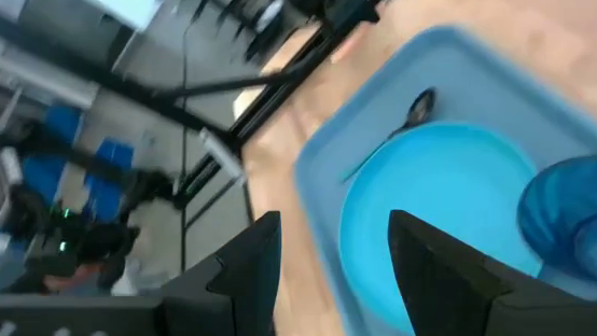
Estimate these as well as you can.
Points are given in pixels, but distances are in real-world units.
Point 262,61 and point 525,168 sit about 250cm from each other.
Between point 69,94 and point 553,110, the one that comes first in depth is point 553,110.
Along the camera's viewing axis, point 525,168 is 35cm out.
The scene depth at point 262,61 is 266cm.
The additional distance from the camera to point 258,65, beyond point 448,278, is 260cm.
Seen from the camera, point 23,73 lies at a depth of 381cm.
